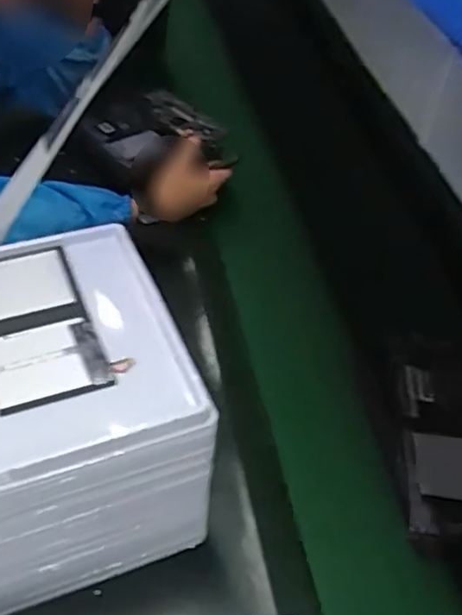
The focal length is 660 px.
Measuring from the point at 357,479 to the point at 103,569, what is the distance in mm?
276

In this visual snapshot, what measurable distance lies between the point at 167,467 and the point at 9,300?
20.3 centimetres

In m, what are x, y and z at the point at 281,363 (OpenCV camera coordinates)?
(0.060, 0.074, 0.841)

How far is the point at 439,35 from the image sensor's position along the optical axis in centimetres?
35.6

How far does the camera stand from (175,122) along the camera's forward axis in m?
1.048

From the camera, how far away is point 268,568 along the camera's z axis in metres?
0.630

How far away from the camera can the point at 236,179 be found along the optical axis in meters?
1.032

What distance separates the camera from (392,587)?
0.612 m

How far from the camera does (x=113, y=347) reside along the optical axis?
1.764 ft

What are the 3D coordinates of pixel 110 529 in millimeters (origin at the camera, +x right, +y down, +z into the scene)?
(-103, 188, 542)

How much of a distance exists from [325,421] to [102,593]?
31.4cm

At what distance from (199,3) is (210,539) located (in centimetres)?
111.6

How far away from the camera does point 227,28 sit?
1.419 m

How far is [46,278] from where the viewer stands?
0.592 m

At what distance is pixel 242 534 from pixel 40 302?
300 millimetres

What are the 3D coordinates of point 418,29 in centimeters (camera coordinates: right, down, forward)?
(9.9, -15.0, 37.9)

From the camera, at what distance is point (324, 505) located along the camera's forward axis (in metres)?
0.674

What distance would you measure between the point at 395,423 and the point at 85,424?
1.282 feet
